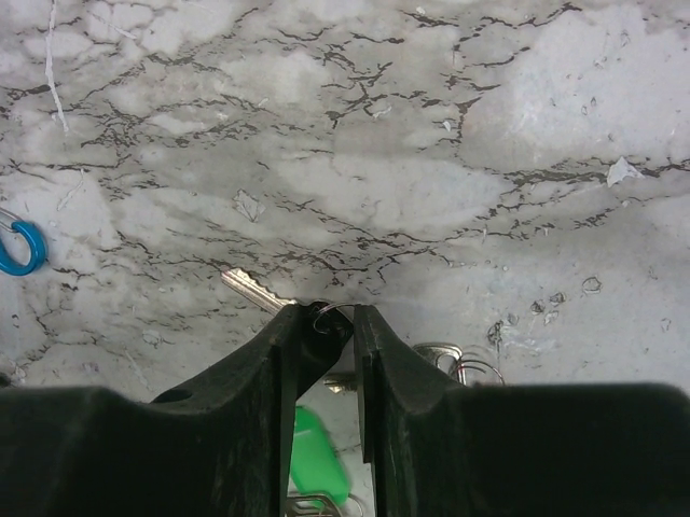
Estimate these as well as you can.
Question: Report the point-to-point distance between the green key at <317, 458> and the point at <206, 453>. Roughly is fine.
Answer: Approx. 5 inches

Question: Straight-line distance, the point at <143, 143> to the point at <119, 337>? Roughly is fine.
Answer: Approx. 3 inches

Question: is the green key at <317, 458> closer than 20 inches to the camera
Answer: Yep

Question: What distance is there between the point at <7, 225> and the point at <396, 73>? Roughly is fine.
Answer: Approx. 6 inches

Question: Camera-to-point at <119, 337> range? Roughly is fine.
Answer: Approx. 7 inches

